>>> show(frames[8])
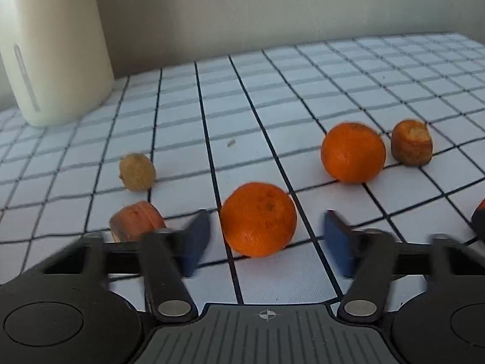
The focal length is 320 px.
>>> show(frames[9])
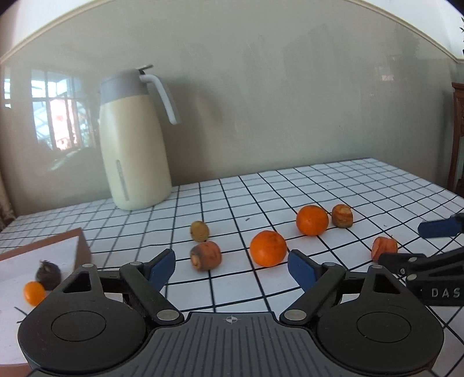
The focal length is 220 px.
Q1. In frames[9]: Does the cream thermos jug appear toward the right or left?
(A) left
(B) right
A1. (A) left

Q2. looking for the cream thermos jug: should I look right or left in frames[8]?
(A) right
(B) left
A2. (B) left

